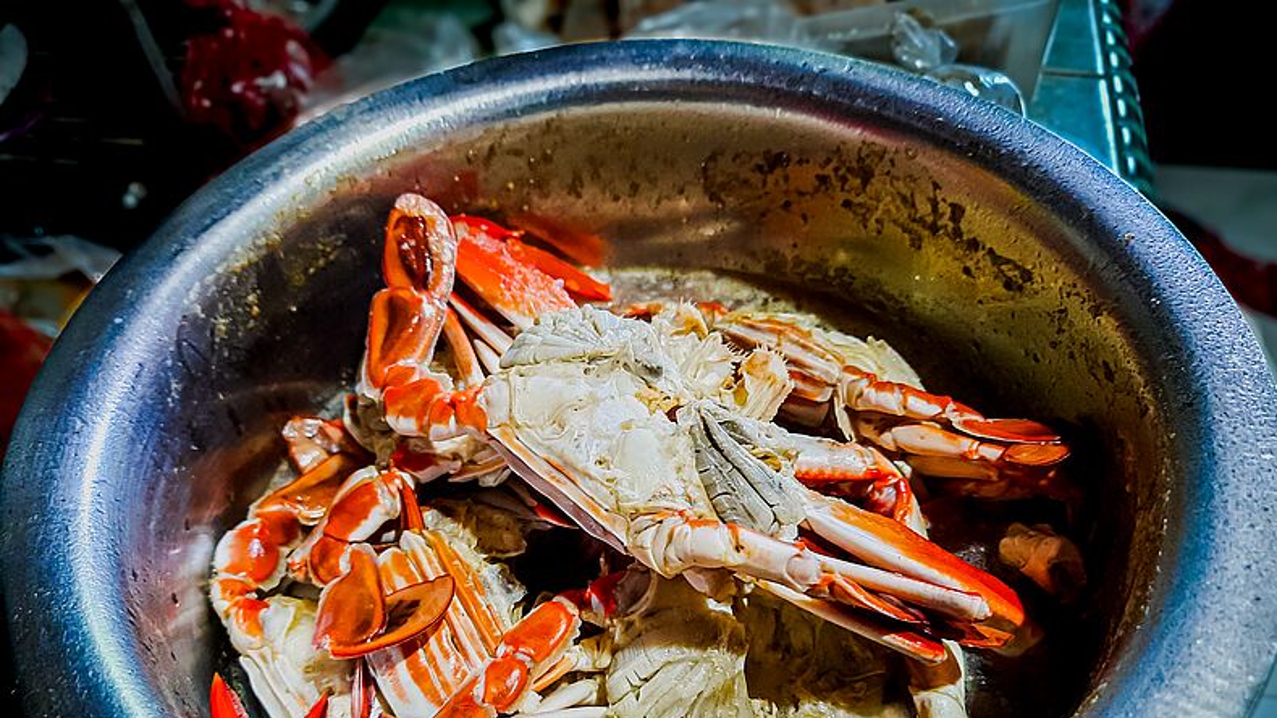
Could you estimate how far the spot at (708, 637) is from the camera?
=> Around 36.1 cm
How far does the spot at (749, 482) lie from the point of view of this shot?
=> Around 35.3 cm
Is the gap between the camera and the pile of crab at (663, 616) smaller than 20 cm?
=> No
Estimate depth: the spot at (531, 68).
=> Around 42.5 cm
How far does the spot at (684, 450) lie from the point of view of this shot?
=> Around 35.9 cm
